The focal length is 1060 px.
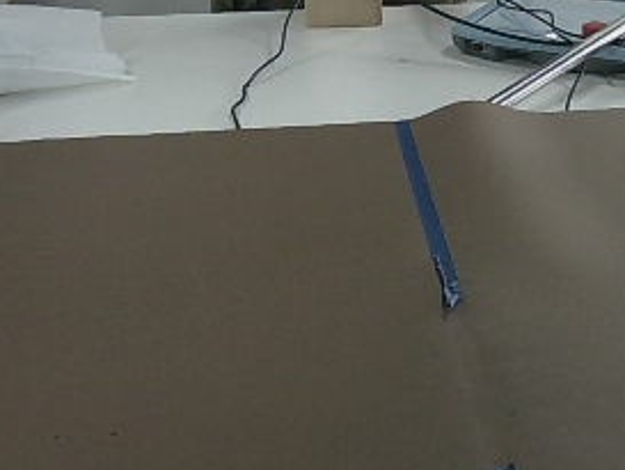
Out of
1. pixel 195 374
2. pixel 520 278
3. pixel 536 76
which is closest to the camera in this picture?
pixel 195 374

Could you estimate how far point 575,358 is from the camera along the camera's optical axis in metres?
0.452

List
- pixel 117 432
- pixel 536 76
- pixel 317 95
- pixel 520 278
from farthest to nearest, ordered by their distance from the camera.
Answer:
pixel 317 95
pixel 536 76
pixel 520 278
pixel 117 432

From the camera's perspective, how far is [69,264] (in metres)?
0.559

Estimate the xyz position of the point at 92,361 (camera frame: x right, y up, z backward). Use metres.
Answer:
(-0.093, -0.053, -0.481)

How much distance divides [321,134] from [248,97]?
15.70 inches

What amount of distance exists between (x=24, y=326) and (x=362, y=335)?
0.154m

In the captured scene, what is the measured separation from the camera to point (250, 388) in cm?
45.3

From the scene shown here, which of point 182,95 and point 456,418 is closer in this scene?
point 456,418

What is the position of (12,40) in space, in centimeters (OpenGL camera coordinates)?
(-30.3, 20.0, -112.1)

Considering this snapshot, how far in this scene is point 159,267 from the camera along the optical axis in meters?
0.551

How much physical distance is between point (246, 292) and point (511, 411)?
0.154m

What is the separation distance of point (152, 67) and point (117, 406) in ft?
2.563

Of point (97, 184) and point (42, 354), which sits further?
point (97, 184)

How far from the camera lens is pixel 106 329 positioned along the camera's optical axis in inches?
19.81

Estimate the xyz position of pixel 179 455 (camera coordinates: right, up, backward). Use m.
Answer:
(-0.048, -0.081, -0.419)

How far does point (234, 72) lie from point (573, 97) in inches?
14.36

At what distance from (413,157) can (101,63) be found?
0.591 metres

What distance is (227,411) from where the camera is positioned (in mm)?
440

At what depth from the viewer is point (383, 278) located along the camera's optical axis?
20.70 inches

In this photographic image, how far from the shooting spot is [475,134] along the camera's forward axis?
26.79 inches

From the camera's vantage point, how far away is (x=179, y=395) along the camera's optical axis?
452mm
